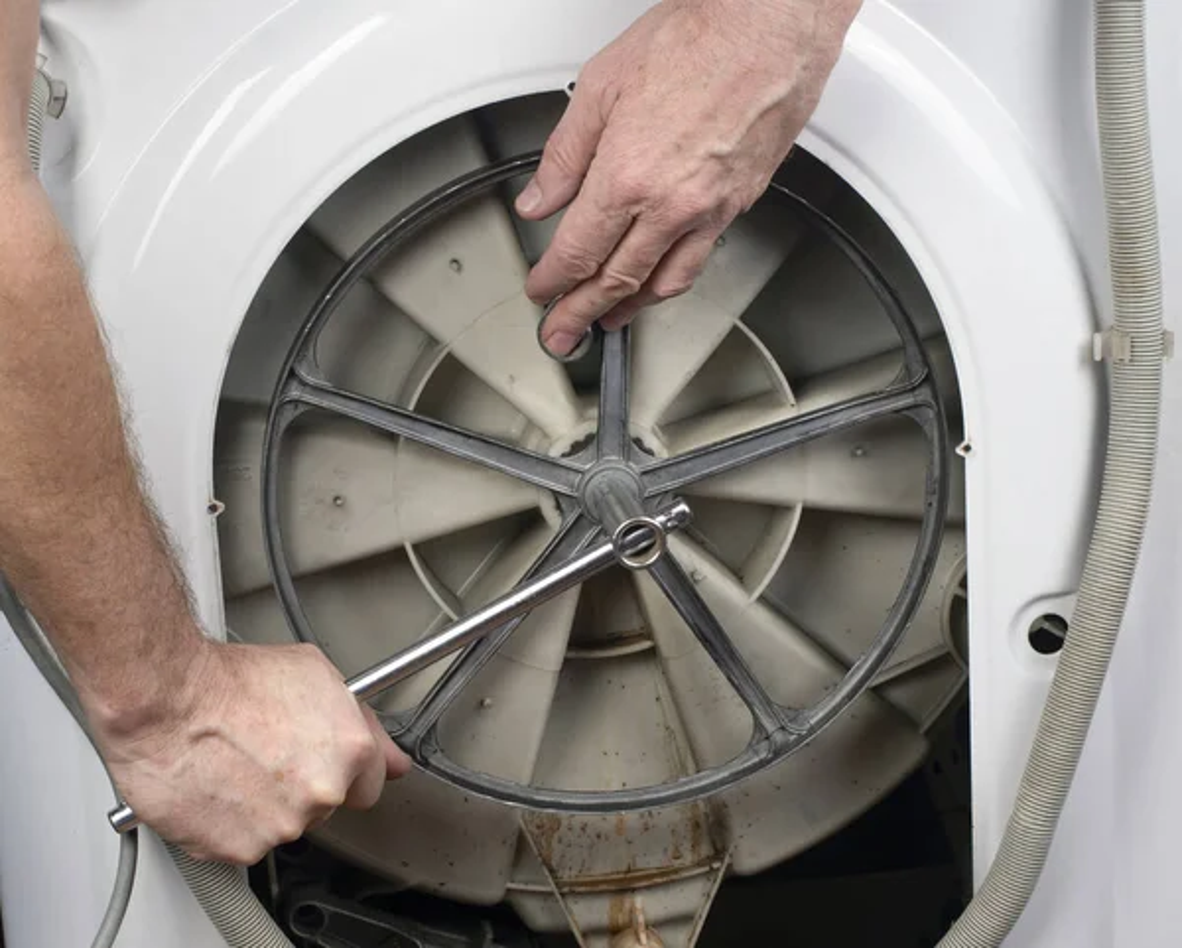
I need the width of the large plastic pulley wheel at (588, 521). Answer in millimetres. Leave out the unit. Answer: 287
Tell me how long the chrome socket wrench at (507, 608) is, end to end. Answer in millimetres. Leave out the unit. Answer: 258
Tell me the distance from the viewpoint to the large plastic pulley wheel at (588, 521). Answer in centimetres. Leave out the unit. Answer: 92.1
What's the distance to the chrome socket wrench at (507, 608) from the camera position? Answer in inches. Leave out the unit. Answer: 33.4
